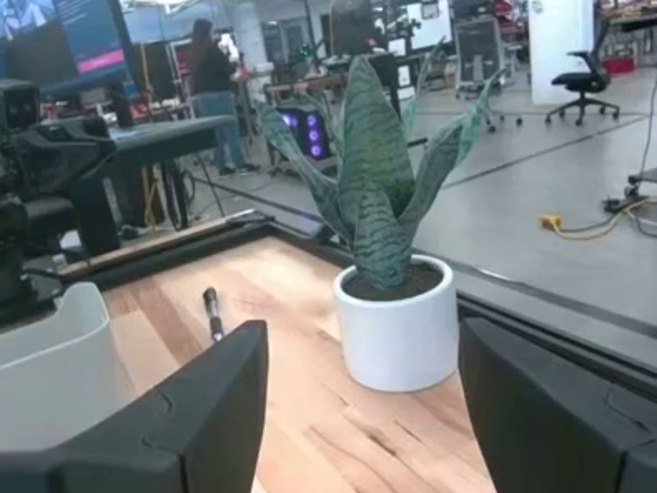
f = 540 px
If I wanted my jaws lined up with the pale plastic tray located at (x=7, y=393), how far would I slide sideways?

Maybe 24.1 cm left.

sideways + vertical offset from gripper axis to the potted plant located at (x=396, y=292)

Move the gripper 5.5 cm right and 12.4 cm down.

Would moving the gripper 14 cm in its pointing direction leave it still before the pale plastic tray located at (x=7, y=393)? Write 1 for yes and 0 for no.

1

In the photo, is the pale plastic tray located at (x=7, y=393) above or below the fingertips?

The pale plastic tray located at (x=7, y=393) appears below the fingertips in the photo.

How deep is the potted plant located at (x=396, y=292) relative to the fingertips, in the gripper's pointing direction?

It's 28.2 cm.

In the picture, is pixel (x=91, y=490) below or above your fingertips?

Pixel (x=91, y=490) appears below the fingertips in the picture.

